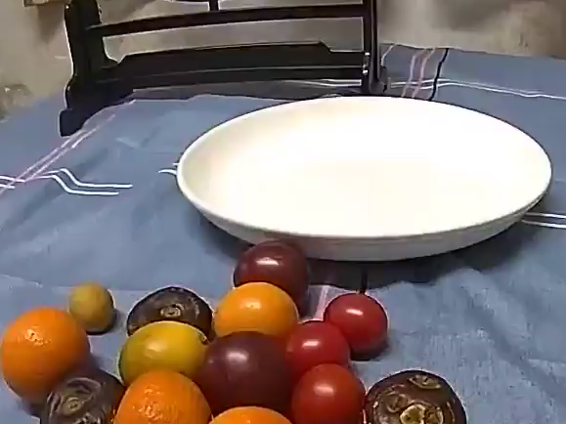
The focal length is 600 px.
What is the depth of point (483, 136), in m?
0.453
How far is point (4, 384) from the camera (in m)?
0.264
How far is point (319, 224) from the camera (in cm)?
37.7
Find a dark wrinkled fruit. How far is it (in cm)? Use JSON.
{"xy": [413, 414], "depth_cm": 22.1}
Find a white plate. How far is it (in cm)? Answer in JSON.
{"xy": [360, 176], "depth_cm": 43.9}
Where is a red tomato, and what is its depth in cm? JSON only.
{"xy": [360, 317], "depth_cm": 27.2}
